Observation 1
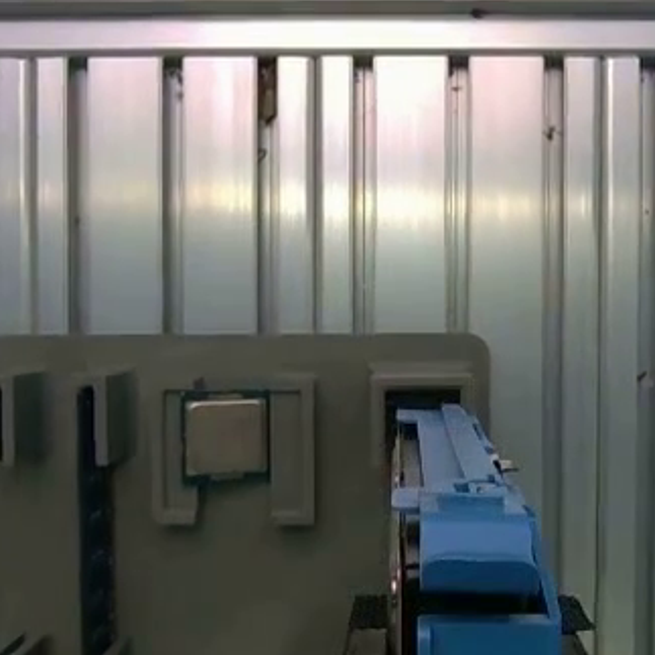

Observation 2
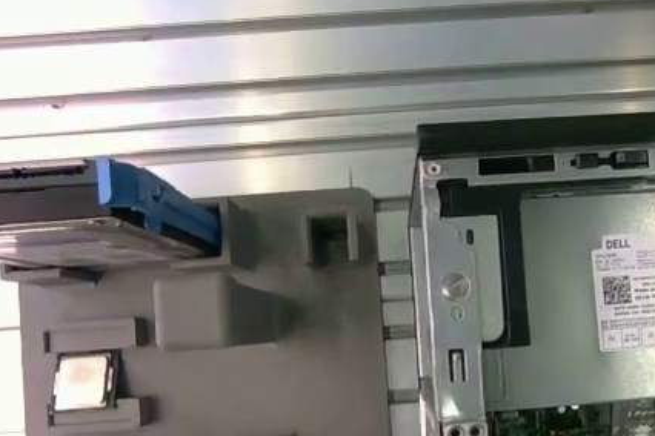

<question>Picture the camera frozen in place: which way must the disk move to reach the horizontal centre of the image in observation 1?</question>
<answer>left</answer>
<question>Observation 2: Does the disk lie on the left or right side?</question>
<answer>left</answer>
